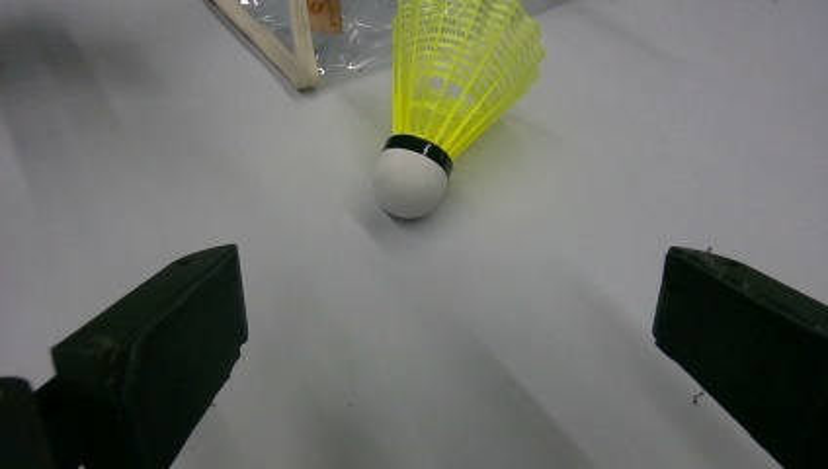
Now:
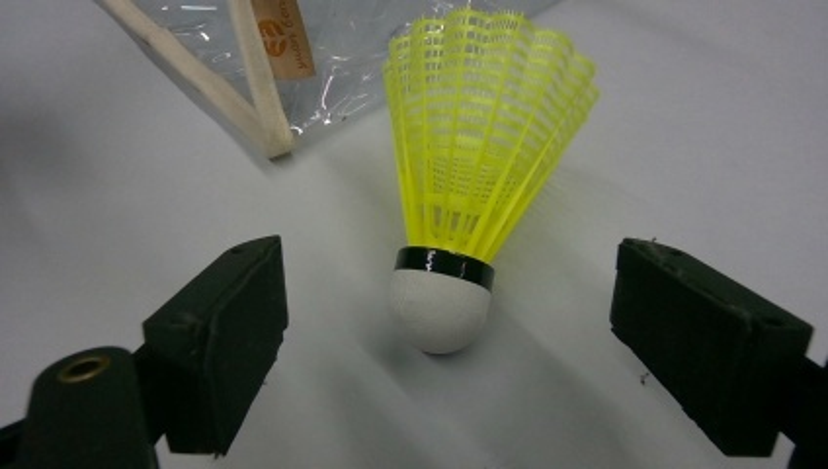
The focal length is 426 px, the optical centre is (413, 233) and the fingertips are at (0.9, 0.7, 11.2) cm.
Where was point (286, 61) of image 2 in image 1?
[321, 18]
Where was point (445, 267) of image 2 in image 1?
[415, 146]
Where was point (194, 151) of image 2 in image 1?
[241, 79]
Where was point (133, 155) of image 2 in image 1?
[195, 77]
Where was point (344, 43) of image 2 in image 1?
[367, 15]
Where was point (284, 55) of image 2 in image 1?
[320, 14]
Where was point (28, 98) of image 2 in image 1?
[118, 32]
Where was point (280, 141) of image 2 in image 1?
[308, 75]
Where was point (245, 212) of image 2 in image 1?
[274, 123]
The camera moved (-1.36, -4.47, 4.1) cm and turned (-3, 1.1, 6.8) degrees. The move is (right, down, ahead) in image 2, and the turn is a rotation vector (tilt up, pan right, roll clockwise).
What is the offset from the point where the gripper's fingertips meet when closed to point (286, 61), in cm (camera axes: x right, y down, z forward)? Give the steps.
Match in image 1: (321, 18)
Lens distortion: small
With the camera's turn undone = (321, 18) rotated by (3, -1.1, -6.8) degrees = (283, 2)
Disparity in y = 2 - 61 = -59 px
Pixels from centre = 2 - 233 = -231 px
Depth = (focal length * move down - pixels from centre * move ahead) / disparity = (426 * (-4.47) - (-231) * 4.1) / (-59) = (-1904.22 - (-947.1)) / (-59) = -957.12 / (-59) = 16.2 cm
Right of the camera = (x - centre x) * depth / focal length = (286 - 413) * 16.2 / 426 = -4.8 cm
Down from the camera = (y - centre y) * depth / focal length = (61 - 233) * 16.2 / 426 = -6.5 cm
Offset = (right, down, depth) - fingertips = (-4.8, -6.5, 16.2) - (0.9, 0.7, 11.2) = (-5.7, -7.2, 5.0) cm
If I closed now, would that point be between the fingertips? no
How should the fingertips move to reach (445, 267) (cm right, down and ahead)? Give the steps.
Match in image 1: (415, 146)
Lens distortion: small
With the camera's turn undone = (415, 146) rotated by (3, -1.1, -6.8) degrees = (395, 123)
Disparity in y = 123 - 267 = -144 px
Pixels from centre = 123 - 233 = -110 px
Depth = (focal length * move down - pixels from centre * move ahead) / disparity = (426 * (-4.47) - (-110) * 4.1) / (-144) = (-1904.22 - (-451)) / (-144) = -1453.22 / (-144) = 10.1 cm
Right of the camera = (x - centre x) * depth / focal length = (445 - 413) * 10.1 / 426 = 0.8 cm
Down from the camera = (y - centre y) * depth / focal length = (267 - 233) * 10.1 / 426 = 0.8 cm
Offset = (right, down, depth) - fingertips = (0.8, 0.8, 10.1) - (0.9, 0.7, 11.2) = (-0.1, 0.1, -1.1) cm
If I closed now, would that point be between the fingertips? yes
